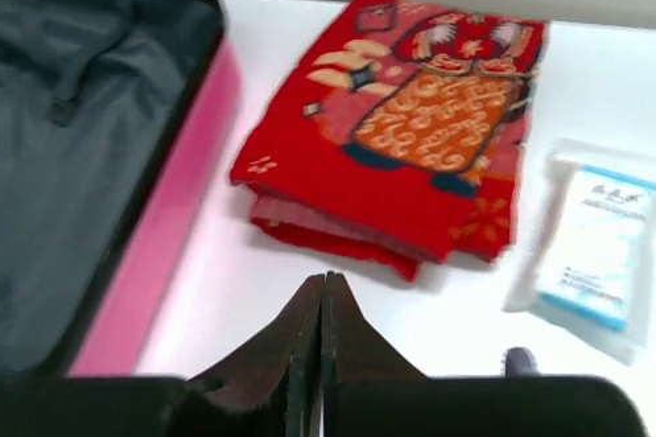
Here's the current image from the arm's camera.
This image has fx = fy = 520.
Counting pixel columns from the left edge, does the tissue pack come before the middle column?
no
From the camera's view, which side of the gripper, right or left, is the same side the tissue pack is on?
right
